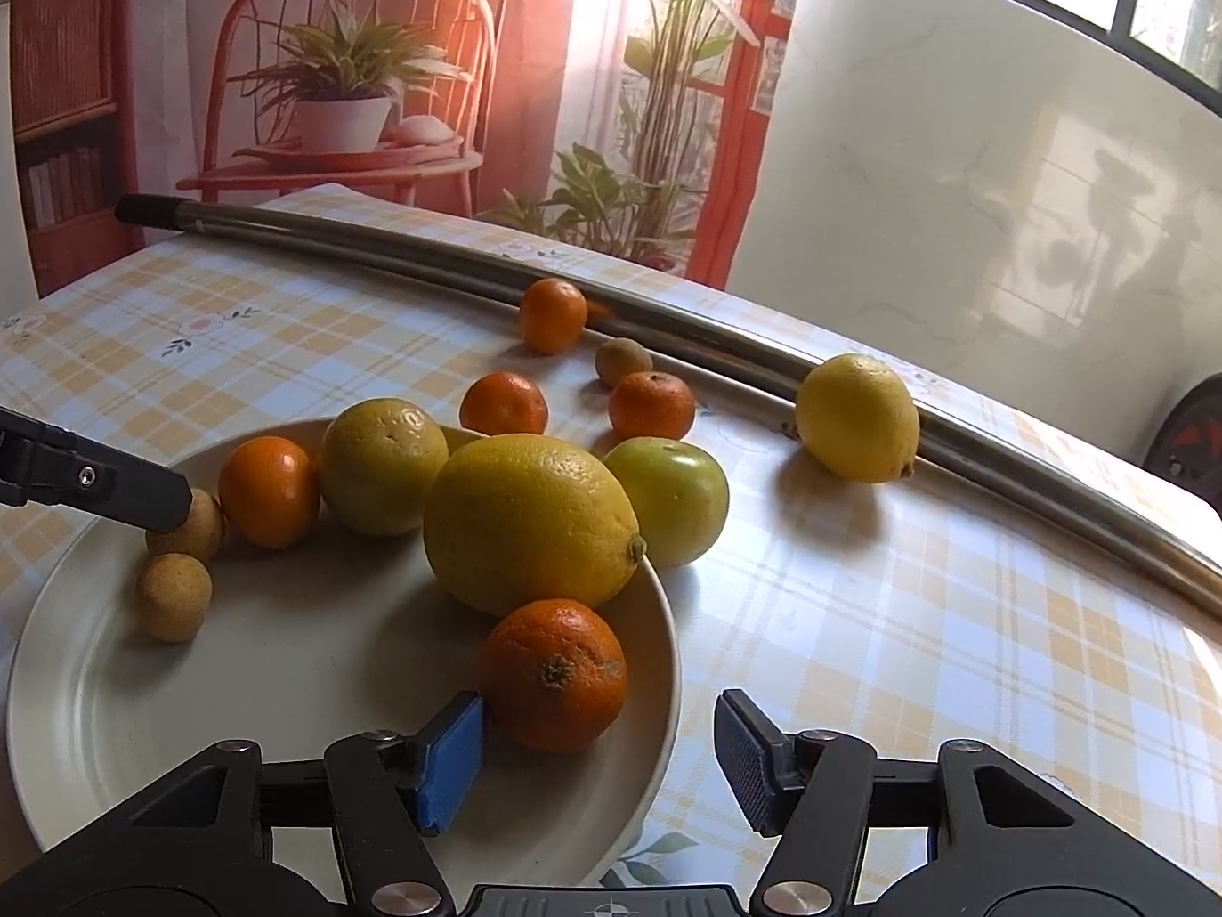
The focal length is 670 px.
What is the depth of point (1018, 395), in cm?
124.1
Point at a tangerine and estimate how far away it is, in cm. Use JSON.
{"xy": [270, 499], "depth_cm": 19.6}
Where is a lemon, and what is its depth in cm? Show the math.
Location: (527, 518)
Endpoints: (424, 533), (634, 513)
Size in the image = √((634 − 424)² + (533 − 513)²) = 211 px
True size ≈ 6.1 cm
Depth = focal length × true size / size in the image = 670 × 6.1 / 211 = 19.4 cm
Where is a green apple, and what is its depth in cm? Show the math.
Location: (675, 486)
Endpoints: (650, 437), (703, 552)
Size in the image = √((703 − 650)² + (552 − 437)²) = 127 px
True size ≈ 4.3 cm
Depth = focal length × true size / size in the image = 670 × 4.3 / 127 = 22.7 cm
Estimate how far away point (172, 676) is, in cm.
16.8
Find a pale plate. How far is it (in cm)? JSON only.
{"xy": [329, 639], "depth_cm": 19.1}
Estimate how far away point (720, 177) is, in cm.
102.7
